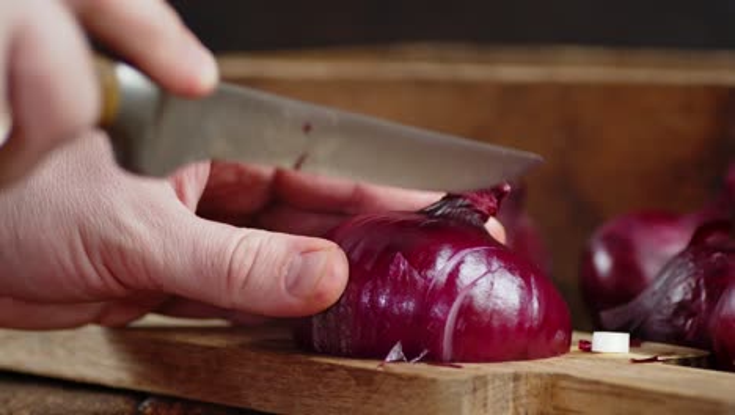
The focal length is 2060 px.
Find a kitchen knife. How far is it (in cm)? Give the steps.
Pixel: (289, 137)
Edge pixels: (104, 112), (537, 162)
Size in the image = √((537 - 104)² + (162 - 112)²) = 436 px
Real size ≈ 12.5 cm
Depth = focal length × real size / size in the image = 2060 × 12.5 / 436 = 59.1 cm
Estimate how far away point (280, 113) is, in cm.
58.4
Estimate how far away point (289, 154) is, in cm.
59.9
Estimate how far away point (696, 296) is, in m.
0.678
